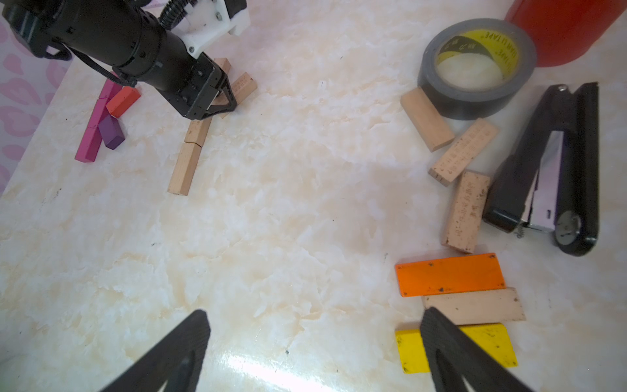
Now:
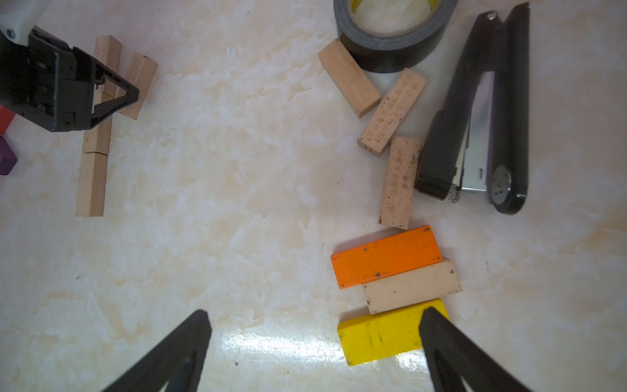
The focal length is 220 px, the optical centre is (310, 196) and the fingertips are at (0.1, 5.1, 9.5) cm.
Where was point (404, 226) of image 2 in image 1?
[470, 250]
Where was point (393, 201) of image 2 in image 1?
[461, 226]
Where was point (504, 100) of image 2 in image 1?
[573, 156]
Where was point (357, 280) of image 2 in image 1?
[420, 291]
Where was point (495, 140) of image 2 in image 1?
[563, 188]
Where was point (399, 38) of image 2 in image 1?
[478, 93]
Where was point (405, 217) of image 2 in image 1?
[471, 242]
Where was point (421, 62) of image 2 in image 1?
[492, 115]
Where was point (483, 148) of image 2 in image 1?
[552, 193]
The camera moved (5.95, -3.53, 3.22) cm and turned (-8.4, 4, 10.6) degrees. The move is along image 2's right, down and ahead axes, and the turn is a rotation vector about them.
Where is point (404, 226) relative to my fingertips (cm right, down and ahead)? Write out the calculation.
Match in image 1: (470, 250)
Lens distortion: small
Corrected for the turn = (470, 250) rotated by (8.4, -4, -10.6) degrees = (449, 188)
Parallax in x = 449 − 404 = 45 px
Pixels from centre = 449 − 310 = 139 px
Depth = (focal length × move right − pixels from centre × move ahead) / parallax = (220 × 5.95 − 139 × 3.22) / 45 = (1309 − 447.58) / 45 = 861.42 / 45 = 19.1 cm
Right of the camera = (x − centre x) × depth / focal length = (404 − 310) × 19.1 / 220 = 8.2 cm
Down from the camera = (y − centre y) × depth / focal length = (226 − 196) × 19.1 / 220 = 2.6 cm
From the fingertips = (right, down, depth) − fingertips = (8.2, 2.6, 19.1) − (0.1, 5.1, 9.5) = (8.1, -2.5, 9.6) cm
Between the fingers? no
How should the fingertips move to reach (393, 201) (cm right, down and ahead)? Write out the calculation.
Match in image 1: (461, 226)
Lens distortion: small
Corrected for the turn = (461, 226) rotated by (8.4, -4, -10.6) degrees = (439, 168)
Parallax in x = 439 − 393 = 46 px
Pixels from centre = 439 − 310 = 129 px
Depth = (focal length × move right − pixels from centre × move ahead) / parallax = (220 × 5.95 − 129 × 3.22) / 46 = (1309 − 415.38) / 46 = 893.62 / 46 = 19.4 cm
Right of the camera = (x − centre x) × depth / focal length = (393 − 310) × 19.4 / 220 = 7.3 cm
Down from the camera = (y − centre y) × depth / focal length = (201 − 196) × 19.4 / 220 = 0.4 cm
From the fingertips = (right, down, depth) − fingertips = (7.3, 0.4, 19.4) − (0.1, 5.1, 9.5) = (7.2, -4.7, 9.9) cm
Between the fingers? no
